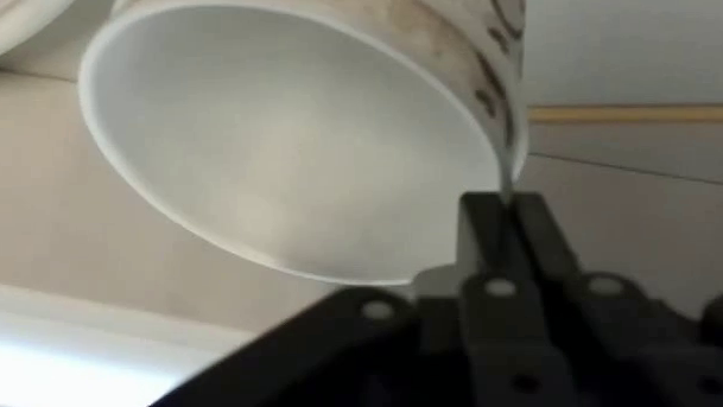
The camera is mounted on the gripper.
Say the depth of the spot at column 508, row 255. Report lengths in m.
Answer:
~0.141 m
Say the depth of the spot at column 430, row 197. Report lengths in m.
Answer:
~0.199 m
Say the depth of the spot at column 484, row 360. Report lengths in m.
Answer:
~0.103 m
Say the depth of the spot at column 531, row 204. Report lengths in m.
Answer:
~0.160 m
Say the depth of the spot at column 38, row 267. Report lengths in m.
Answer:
~0.312 m
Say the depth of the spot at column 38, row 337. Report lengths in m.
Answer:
~0.337 m
